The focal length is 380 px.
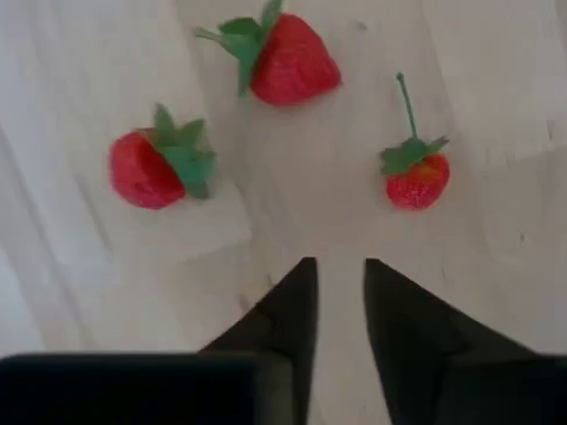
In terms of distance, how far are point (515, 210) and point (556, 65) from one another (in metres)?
0.059

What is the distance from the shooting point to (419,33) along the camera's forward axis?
14.7 centimetres

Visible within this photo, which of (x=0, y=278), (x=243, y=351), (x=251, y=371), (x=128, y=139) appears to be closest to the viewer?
(x=251, y=371)

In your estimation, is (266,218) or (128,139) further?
(266,218)

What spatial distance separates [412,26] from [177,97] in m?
0.100

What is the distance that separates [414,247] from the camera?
16.2 cm

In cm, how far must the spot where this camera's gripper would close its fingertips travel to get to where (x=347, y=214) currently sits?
5.8

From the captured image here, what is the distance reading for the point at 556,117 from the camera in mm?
145

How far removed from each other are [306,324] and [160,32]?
5.57 inches

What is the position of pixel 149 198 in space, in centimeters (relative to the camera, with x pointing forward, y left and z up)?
(14.6, 5.0, 0.5)

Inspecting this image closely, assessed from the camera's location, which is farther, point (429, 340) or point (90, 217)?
point (90, 217)

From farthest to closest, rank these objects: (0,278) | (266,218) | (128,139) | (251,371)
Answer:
(0,278), (266,218), (128,139), (251,371)

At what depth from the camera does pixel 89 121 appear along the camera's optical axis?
0.564ft

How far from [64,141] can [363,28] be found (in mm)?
137

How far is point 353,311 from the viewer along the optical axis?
17.1cm

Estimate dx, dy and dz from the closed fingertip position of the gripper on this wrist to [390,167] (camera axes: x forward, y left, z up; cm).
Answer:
(4.0, -2.5, 3.6)

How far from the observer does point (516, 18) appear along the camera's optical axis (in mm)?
141

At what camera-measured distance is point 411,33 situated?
0.147 metres

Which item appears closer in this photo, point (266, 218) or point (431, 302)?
point (431, 302)

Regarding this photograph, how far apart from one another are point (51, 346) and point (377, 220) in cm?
17.0

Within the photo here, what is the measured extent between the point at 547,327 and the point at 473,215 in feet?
0.200

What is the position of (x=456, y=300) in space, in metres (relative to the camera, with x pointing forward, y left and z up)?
(0.163, -0.076, -0.039)

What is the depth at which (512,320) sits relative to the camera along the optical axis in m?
0.161

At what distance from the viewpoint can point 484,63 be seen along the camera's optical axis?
14.5cm

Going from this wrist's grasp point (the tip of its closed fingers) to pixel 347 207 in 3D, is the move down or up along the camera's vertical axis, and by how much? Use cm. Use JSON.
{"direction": "up", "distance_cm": 2.0}

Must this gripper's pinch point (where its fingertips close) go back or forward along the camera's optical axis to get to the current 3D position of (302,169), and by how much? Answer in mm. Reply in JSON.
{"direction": "forward", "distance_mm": 54}

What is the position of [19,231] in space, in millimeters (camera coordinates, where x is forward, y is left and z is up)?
(186, 123, -9)
